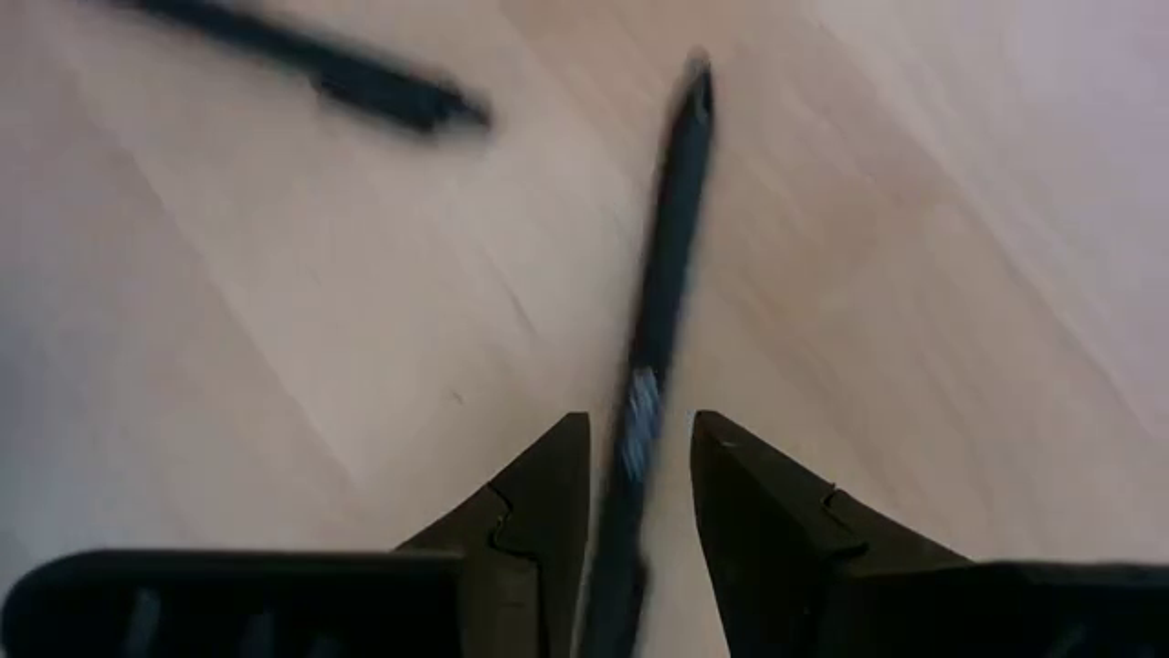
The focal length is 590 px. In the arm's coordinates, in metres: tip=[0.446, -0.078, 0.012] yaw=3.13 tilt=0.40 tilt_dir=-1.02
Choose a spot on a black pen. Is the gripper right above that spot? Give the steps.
Black pen: pixel (652, 329)
Going straight down, the gripper lands at: (650, 430)
Offset right in the image ~ 0.001 m
Offset up in the image ~ 0.020 m
Image right, in the arm's axes = (cos(yaw), sin(yaw)) = (cos(3.13), sin(3.13)) = (-1.000, 0.012)
Image up, in the arm's axes = (-sin(yaw), cos(yaw)) = (-0.012, -1.000)
Move = offset right * image right + offset up * image up = 0.001 * (-1.000, 0.012) + 0.020 * (-0.012, -1.000) = (-0.001, -0.020) m
Goal = tip + move = (0.446, -0.078) + (-0.001, -0.020) = (0.445, -0.098) m
Distance to move = sqrt((-0.001)**2 + (-0.020)**2) = 0.02002 m
Lined up (within 0.02 m)? 0.02002 >= 0.02, so no
